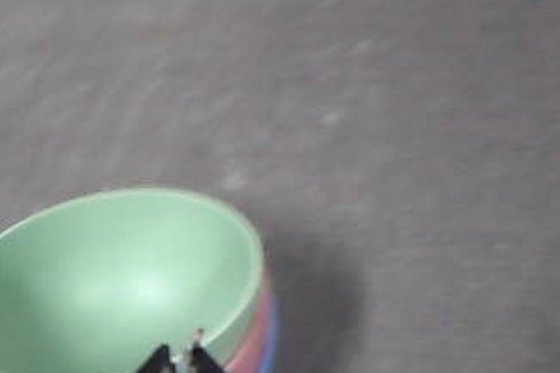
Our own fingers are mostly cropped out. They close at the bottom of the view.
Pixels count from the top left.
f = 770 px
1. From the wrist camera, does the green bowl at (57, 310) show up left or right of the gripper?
I'd say left.
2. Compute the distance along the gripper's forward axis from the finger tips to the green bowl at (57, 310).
Approx. 27.2 centimeters.
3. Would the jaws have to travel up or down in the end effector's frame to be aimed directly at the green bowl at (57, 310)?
It's down in the gripper's frame.
